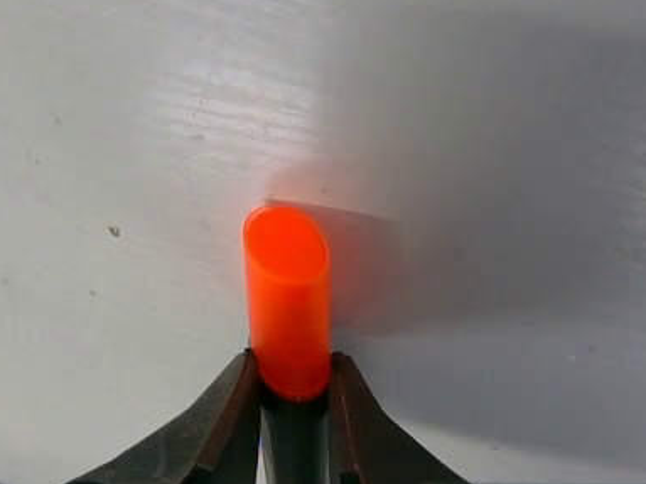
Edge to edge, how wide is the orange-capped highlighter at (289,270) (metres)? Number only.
0.016
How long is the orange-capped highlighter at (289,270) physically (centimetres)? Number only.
4.1
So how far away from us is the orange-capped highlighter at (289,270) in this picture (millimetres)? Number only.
127
